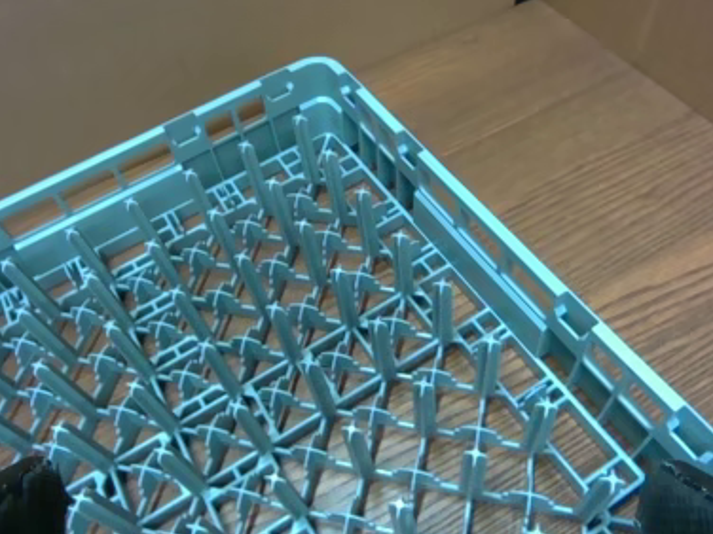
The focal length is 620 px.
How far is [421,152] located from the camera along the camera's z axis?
0.48m

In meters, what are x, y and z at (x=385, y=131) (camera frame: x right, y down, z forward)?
(0.025, -0.113, 0.515)

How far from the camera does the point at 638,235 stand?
20.97 inches

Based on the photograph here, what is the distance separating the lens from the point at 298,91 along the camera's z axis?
1.890ft

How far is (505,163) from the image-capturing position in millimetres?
598

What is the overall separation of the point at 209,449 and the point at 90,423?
10.3cm

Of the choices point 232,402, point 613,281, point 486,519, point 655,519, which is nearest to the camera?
point 655,519

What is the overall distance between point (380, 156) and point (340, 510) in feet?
0.97

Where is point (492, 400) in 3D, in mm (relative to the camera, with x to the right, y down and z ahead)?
(100, 99, 457)

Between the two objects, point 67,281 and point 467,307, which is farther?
point 67,281

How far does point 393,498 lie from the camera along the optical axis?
426mm

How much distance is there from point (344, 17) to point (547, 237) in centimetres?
31.5

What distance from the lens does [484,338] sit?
458mm

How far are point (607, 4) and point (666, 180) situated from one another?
21.6 centimetres

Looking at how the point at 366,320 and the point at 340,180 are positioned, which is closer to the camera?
the point at 366,320

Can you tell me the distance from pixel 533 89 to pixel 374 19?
7.37 inches

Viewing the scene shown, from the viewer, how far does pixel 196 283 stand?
545mm

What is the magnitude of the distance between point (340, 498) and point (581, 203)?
33.5 centimetres

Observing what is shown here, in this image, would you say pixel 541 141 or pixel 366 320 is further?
pixel 541 141

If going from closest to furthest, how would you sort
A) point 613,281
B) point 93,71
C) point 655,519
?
point 655,519 → point 613,281 → point 93,71

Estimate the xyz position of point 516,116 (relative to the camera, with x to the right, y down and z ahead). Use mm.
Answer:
(165, -155, 634)

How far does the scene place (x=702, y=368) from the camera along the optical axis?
1.508 ft

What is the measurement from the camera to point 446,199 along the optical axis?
1.617 ft
